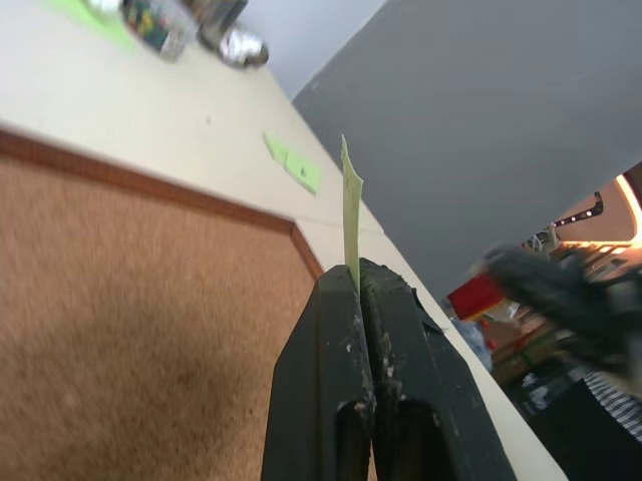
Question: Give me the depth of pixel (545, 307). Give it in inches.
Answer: About 7.5 inches.

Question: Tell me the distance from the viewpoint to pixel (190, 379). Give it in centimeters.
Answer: About 15.7 centimeters.

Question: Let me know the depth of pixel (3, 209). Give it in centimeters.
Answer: About 14.4 centimeters.

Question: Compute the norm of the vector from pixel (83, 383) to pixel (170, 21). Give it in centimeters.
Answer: About 35.9 centimeters.

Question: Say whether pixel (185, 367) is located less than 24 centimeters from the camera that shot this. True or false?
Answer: True.

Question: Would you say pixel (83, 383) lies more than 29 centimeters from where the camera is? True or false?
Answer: False.

